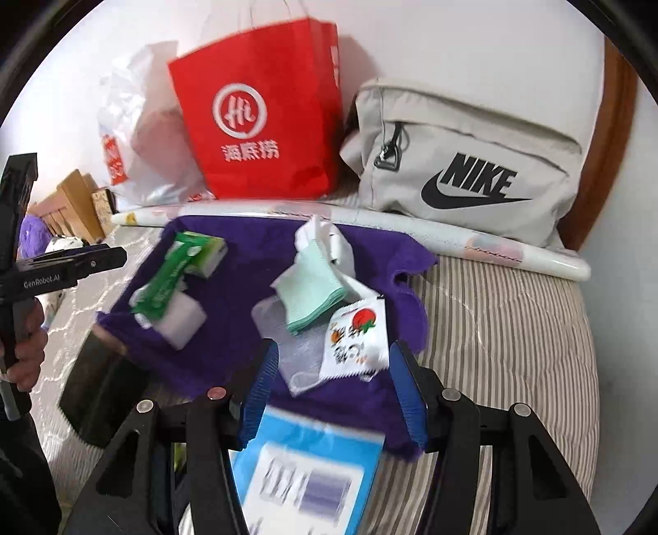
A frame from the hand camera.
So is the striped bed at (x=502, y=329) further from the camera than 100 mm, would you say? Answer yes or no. yes
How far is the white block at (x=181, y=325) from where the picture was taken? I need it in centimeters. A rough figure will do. I'd say 22 cm.
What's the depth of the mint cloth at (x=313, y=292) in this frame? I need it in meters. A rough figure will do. The depth is 0.23 m.
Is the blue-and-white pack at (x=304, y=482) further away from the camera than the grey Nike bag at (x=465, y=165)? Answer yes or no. no
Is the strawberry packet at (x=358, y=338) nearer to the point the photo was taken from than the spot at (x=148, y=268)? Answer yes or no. yes
